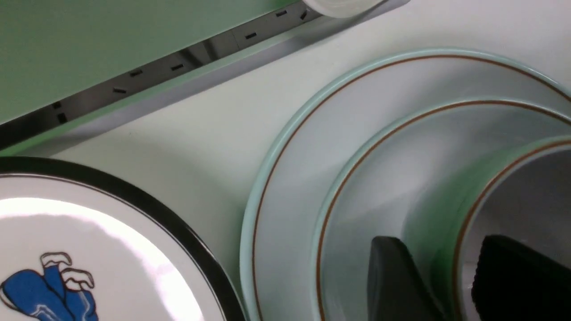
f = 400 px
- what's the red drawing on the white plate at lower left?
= The drawing is blue, not red, and only part of it is in view, so I can't say what it shows.
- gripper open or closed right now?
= It's open, with the two fingers apart and the wall of the green dish between them.
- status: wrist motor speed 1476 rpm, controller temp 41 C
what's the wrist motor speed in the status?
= The wrist motor speed is 1476 rpm.
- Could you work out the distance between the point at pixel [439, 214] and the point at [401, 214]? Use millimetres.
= 16
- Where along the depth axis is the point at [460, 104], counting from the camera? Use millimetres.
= 169
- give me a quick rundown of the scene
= Close-up of a pale surface with stacked pale green dishes with brown rims on the right and a dark-rimmed white plate with a blue drawing at lower left. Two black gripper fingers are at the hollow dish on top of the stack. A green area and a dark slotted metal strip run across the upper left.
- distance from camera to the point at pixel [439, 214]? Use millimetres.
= 168
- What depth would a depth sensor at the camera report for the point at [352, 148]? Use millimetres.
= 165
